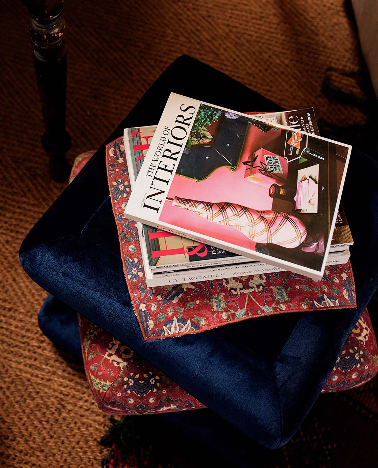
1. Hey, how wide's the magazine cover near (241,184) (cm)? Roughly is fine. Digits only.
19
2. How long is the magazine cover near (241,184), measured along its longest visible side (cm)? Roughly is fine. Digits only.
28
3. Give me the range from the camera to the book spine near (228,272). I need it in cm. Roughly is fine. Digits only.
99
4. Could you estimate how far the navy blue velvet cushion near (61,326) is from the camera (cm)? Roughly is fine. Digits only.
129
5. What is the longest dimension of the book spine near (228,272) (cm)? Roughly is fine. Digits only.
29
